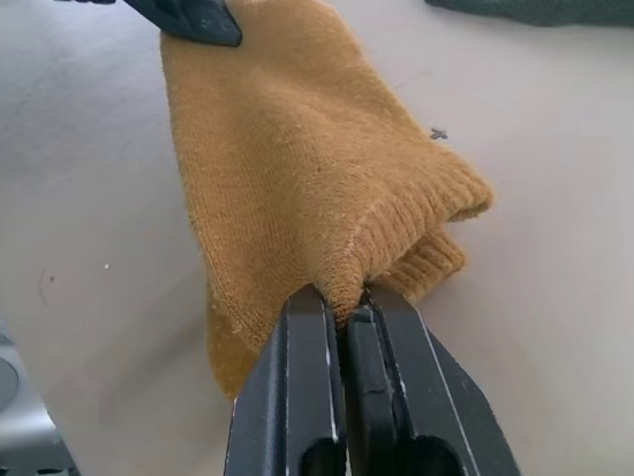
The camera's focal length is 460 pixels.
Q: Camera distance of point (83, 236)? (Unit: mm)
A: Roughly 186mm.
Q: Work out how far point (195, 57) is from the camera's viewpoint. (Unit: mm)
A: Close to 171mm.
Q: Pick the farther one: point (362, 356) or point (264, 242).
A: The more distant is point (264, 242).
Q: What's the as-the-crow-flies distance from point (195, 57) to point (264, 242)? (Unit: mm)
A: roughly 93mm
